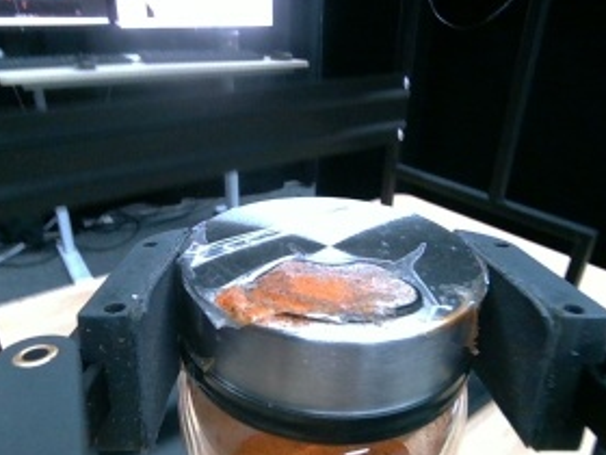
What is the depth value of the silver lid at 332,293 (cm)?
7.8 centimetres from the camera.

What is the depth value of the spot at 267,57 (cm)?
198.2 centimetres from the camera.

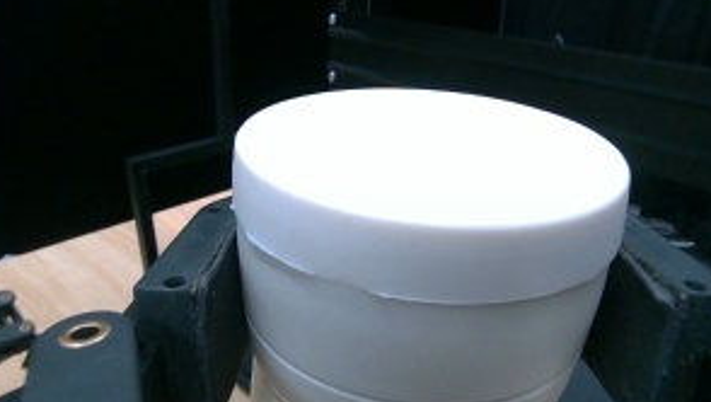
What is the depth value of the white lid at 429,219 (cm)?
5.9 centimetres from the camera.

What is the depth value of the spot at 320,299 (cm)?
6.5 centimetres from the camera.

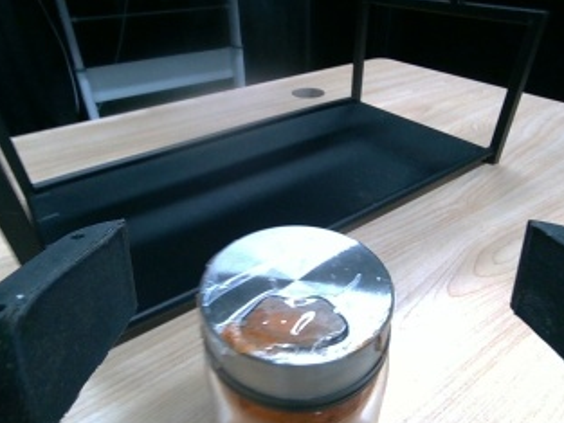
What is the depth value of the spot at 283,200 (cm)?
28.0 centimetres from the camera.

What is the depth value of the shiny silver lid at 294,299 (cm)?
9.6 centimetres from the camera.

